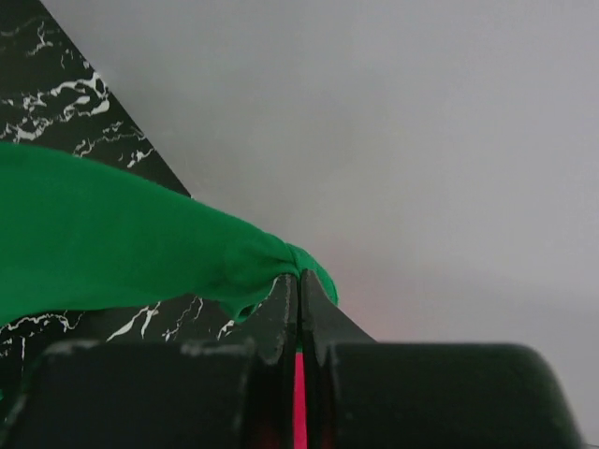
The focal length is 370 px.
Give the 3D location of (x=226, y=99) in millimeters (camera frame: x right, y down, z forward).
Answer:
(-75, -125, 353)

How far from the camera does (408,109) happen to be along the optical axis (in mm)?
283

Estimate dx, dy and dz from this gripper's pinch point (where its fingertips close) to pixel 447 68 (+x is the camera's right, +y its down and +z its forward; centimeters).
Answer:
(10.2, -13.0, 10.3)

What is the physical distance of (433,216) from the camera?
1.100ft

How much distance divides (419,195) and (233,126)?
19.5 centimetres

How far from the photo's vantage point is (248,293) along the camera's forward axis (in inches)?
7.25

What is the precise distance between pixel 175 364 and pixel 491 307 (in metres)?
0.40

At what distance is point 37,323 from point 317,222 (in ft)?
0.93

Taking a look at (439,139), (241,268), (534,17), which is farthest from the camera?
(439,139)

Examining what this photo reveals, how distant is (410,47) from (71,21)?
1.150ft

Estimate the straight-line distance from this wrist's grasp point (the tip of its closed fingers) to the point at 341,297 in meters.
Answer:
0.34

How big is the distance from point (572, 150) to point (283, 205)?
26.6 centimetres

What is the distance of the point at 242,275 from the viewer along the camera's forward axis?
18.1cm

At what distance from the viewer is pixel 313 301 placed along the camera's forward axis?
105 millimetres

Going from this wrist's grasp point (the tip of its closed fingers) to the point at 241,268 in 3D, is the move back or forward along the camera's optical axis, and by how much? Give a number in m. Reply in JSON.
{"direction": "forward", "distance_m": 0.031}

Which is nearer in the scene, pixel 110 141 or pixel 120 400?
pixel 120 400

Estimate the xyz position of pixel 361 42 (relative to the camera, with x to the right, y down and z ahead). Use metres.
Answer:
(0.043, -0.136, 0.266)

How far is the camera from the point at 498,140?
0.881ft

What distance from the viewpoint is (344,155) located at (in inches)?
13.19

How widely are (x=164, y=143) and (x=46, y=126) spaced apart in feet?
0.39

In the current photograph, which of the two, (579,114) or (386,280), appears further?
(386,280)

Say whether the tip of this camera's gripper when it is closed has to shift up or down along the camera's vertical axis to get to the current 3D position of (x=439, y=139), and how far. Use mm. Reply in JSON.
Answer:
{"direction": "up", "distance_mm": 89}

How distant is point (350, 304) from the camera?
1.564ft

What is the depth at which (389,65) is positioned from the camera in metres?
0.27

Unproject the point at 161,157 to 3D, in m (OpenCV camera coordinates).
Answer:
(-0.176, -0.088, 0.453)

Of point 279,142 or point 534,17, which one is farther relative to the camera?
point 279,142

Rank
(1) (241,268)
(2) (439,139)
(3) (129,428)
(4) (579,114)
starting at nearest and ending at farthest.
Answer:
1. (3) (129,428)
2. (1) (241,268)
3. (4) (579,114)
4. (2) (439,139)
